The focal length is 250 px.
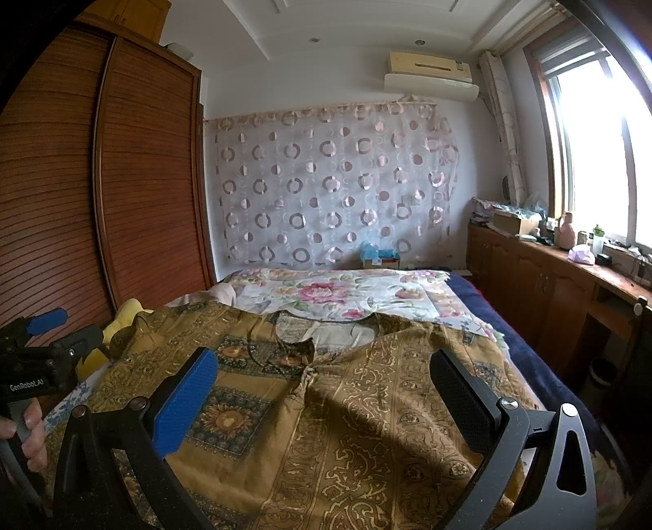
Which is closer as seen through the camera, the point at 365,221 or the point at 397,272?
the point at 397,272

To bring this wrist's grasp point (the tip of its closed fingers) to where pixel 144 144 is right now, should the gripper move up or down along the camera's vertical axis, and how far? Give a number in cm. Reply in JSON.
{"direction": "up", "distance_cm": 61.7}

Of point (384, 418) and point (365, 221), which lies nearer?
point (384, 418)

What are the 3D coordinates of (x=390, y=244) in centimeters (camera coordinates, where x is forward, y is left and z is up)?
(212.0, -55.0, 29.6)

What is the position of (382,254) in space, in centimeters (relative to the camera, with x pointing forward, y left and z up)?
(202.8, -45.9, 19.9)

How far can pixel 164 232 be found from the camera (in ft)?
3.286

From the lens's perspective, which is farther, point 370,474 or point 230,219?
point 230,219

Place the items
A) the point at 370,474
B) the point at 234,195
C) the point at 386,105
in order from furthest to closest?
the point at 234,195
the point at 386,105
the point at 370,474

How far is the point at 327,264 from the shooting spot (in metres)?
2.224

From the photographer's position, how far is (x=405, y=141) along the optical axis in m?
1.820

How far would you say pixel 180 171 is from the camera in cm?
107.4

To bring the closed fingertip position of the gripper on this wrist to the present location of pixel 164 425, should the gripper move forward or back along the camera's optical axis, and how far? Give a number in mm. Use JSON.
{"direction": "back", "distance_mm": 70}

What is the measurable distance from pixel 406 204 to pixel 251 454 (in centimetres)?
210.2

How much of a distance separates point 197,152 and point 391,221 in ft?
5.157

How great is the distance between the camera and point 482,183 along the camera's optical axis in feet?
6.091

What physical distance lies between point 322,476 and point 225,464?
0.311ft

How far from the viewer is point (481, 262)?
1.805m

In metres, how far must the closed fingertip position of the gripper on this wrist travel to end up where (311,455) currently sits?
0.153

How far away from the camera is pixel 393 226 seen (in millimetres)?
2076

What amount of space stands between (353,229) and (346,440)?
199.7cm

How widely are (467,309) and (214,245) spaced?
2.190 m

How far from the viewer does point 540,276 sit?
1.083 metres

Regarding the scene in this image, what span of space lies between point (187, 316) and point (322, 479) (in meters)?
0.390

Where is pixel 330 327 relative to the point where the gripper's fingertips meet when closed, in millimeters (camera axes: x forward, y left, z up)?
(320, -8, -50)

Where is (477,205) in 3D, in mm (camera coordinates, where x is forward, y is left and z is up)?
(1859, -1316, 636)

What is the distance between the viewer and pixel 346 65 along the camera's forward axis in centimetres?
165.1

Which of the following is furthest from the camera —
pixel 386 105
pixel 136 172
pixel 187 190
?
pixel 386 105
